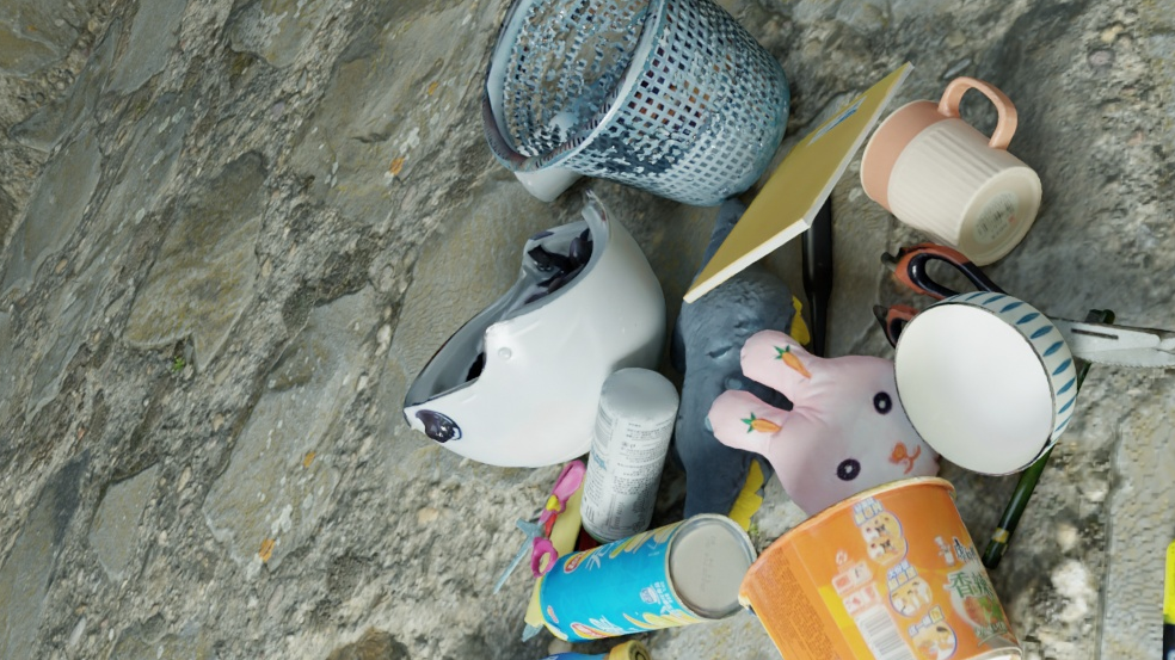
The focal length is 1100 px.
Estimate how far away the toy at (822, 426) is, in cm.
75.1
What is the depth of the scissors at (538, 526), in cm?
88.8
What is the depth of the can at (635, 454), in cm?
84.0
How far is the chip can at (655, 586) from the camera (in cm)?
78.0
